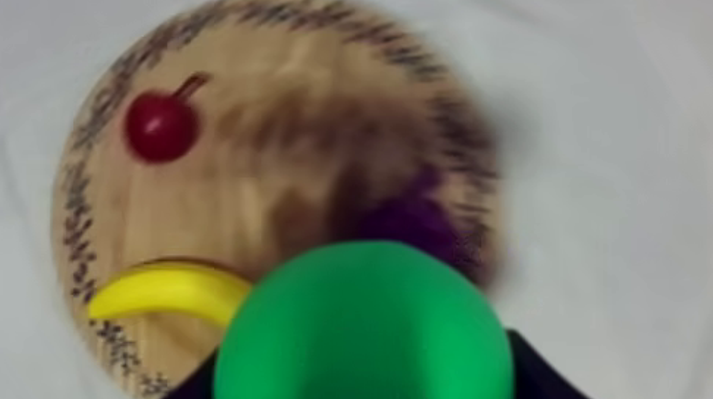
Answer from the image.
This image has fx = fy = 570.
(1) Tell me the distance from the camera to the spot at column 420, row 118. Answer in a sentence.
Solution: In camera coordinates, the spot at column 420, row 118 has a depth of 37.8 centimeters.
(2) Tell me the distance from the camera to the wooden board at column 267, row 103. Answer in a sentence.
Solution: In camera coordinates, the wooden board at column 267, row 103 has a depth of 37.9 centimeters.
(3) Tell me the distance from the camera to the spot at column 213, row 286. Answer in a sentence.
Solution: In camera coordinates, the spot at column 213, row 286 has a depth of 32.9 centimeters.
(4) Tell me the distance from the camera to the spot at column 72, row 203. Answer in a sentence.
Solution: In camera coordinates, the spot at column 72, row 203 has a depth of 35.7 centimeters.
